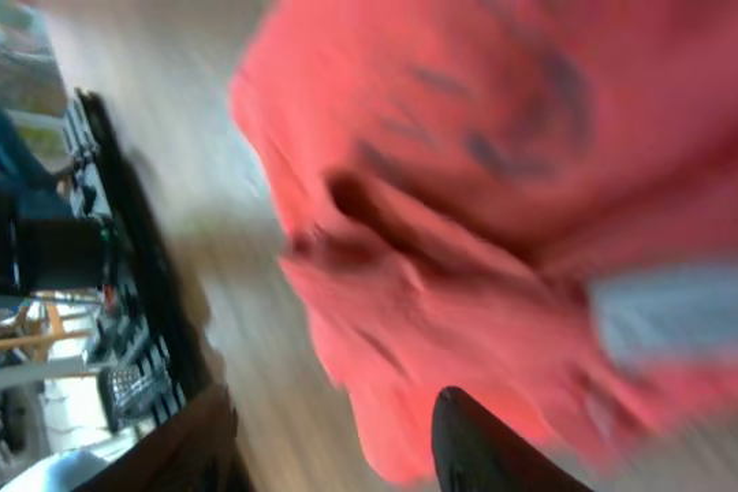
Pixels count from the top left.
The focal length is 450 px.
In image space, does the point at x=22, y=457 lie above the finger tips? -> No.
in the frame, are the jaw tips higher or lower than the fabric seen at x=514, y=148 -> Lower.
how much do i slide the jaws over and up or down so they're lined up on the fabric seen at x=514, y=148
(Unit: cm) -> Right by 6.1 cm; up by 3.9 cm.
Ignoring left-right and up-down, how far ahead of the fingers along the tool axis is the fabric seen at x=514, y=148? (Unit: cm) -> 7.6 cm.
